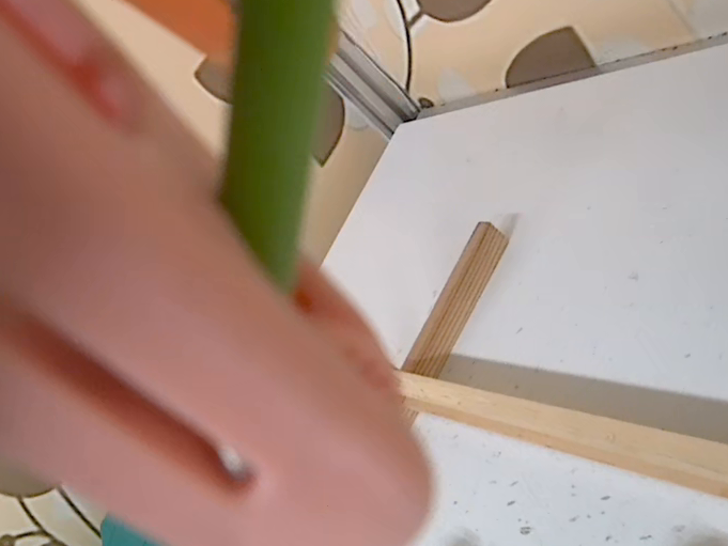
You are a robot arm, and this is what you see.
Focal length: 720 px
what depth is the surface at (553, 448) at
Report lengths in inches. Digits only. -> 17.7
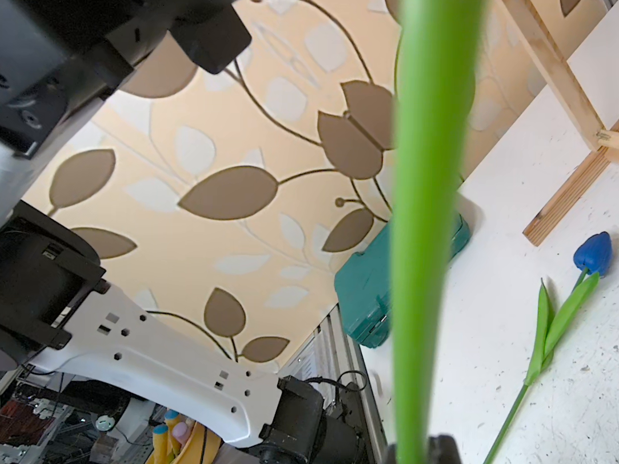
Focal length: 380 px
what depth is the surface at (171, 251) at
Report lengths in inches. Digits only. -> 28.9
